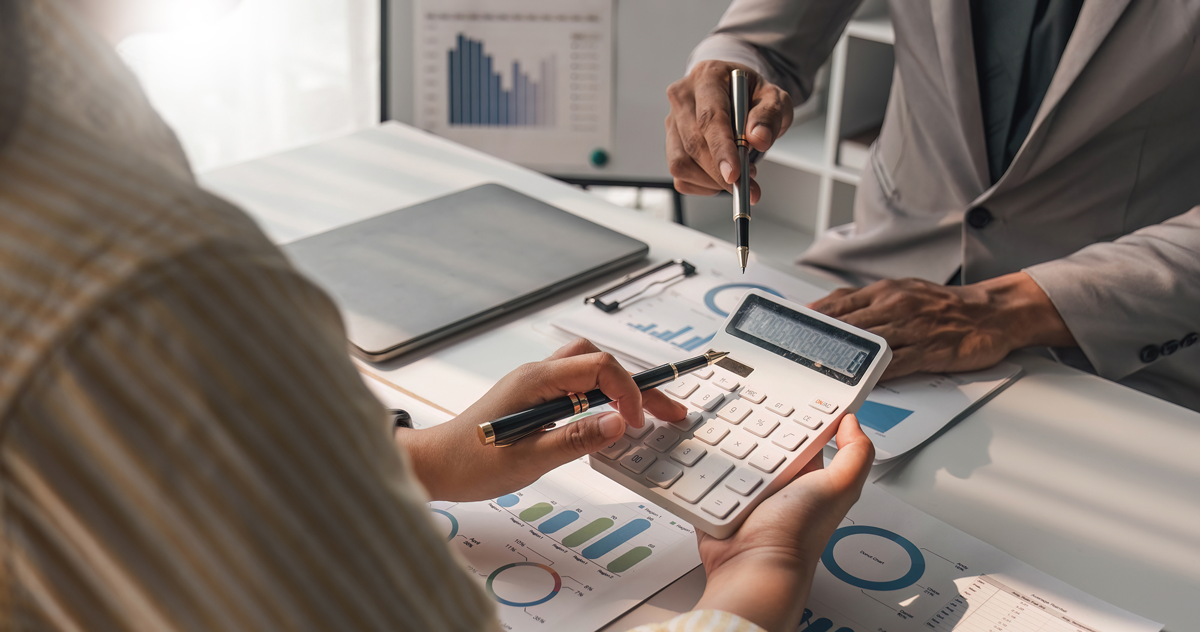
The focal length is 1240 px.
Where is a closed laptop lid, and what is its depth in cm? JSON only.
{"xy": [453, 263], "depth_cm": 90.6}
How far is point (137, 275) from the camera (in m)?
0.365
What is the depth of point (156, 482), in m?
0.370
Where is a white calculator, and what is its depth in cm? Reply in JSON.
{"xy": [749, 412], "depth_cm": 68.6}
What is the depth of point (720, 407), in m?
0.690
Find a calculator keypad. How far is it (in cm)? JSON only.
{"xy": [719, 440], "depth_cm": 66.7}
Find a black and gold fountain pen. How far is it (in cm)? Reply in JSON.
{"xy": [582, 401], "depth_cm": 65.7}
